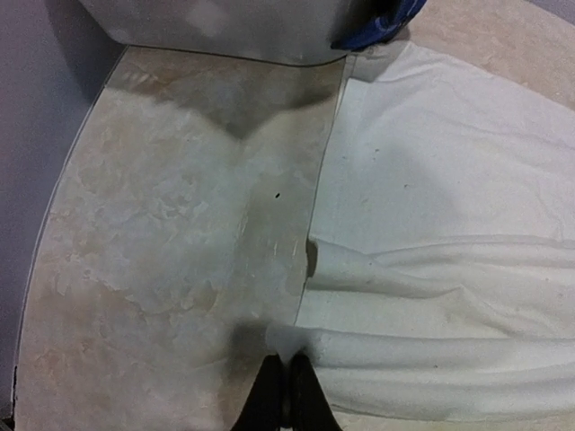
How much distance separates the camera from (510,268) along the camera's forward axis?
0.605ft

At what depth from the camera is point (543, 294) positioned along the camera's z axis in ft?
0.573

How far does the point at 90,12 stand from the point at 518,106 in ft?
1.420

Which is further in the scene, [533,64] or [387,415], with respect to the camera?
[533,64]

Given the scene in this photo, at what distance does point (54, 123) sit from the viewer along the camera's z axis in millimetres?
264

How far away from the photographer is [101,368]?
186 millimetres

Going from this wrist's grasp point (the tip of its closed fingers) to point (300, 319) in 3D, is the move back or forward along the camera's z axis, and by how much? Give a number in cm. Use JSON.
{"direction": "forward", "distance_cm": 9.7}

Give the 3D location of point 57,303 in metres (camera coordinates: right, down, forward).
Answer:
(-0.193, 0.079, 0.202)

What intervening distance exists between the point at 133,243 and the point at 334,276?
0.151 m

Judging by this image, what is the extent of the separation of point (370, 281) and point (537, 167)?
189mm

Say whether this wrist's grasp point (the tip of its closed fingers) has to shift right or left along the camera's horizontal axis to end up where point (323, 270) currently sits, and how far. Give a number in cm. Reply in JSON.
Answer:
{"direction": "right", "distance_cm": 2.5}

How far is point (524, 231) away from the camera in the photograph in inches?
7.52

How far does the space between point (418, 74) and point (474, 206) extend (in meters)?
0.128

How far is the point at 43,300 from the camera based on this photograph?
20.4 centimetres

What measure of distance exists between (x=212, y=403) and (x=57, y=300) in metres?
0.157

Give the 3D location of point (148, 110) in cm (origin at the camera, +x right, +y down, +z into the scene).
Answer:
(-12.4, -9.1, 24.9)

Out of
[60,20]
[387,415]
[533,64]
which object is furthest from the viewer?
[533,64]

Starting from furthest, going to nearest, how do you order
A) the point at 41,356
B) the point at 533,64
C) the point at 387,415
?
1. the point at 533,64
2. the point at 41,356
3. the point at 387,415

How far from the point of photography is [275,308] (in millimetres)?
194

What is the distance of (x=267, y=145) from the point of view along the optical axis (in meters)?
0.229

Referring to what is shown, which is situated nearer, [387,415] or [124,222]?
[387,415]

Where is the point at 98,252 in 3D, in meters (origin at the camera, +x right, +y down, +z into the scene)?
(-0.150, 0.034, 0.213)

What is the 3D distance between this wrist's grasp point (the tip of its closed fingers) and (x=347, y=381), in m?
0.102

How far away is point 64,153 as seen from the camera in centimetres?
27.8

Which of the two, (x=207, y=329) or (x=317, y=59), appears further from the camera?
(x=317, y=59)

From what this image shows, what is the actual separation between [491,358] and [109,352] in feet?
0.928

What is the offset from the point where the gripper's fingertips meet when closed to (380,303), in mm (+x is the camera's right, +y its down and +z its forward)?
(62, 8, 95)
